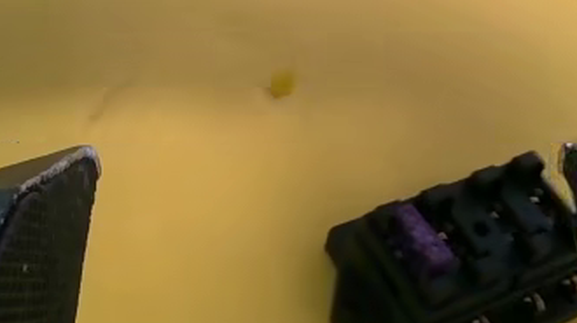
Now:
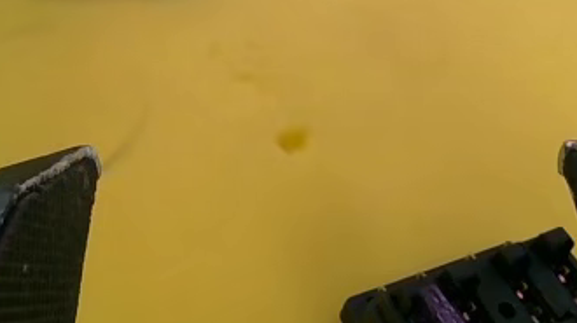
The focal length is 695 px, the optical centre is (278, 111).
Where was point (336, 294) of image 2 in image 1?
[320, 224]
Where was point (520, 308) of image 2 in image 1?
[493, 226]
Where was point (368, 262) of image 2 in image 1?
[351, 196]
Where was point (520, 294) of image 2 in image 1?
[494, 214]
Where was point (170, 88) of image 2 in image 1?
[156, 42]
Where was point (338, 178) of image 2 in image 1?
[321, 120]
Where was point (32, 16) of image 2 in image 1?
out of view
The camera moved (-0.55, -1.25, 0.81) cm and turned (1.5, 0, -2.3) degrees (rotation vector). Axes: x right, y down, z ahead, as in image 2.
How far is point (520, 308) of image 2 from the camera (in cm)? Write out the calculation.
Match in image 1: (493, 226)
Lens distortion: small
Without the rotation = (493, 226) rotated by (-1.5, 0, 2.3) degrees = (489, 253)
Shift in y = 253 - 308 = -55 px
Pixels from centre = 253 - 111 = 142 px
Depth = (focal length · move down - pixels from centre · move ahead) / shift = (695 · (-1.25) - 142 · 0.81) / (-55) = (-868.75 - 115.02) / (-55) = -983.77 / (-55) = 17.9 cm
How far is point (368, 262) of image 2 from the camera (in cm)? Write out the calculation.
Match in image 1: (351, 196)
Lens distortion: small
Without the rotation = (351, 196) rotated by (-1.5, 0, 2.3) degrees = (347, 217)
Shift in y = 217 - 262 = -45 px
Pixels from centre = 217 - 111 = 106 px
Depth = (focal length · move down - pixels from centre · move ahead) / shift = (695 · (-1.25) - 106 · 0.81) / (-45) = (-868.75 - 85.86) / (-45) = -954.61 / (-45) = 21.2 cm
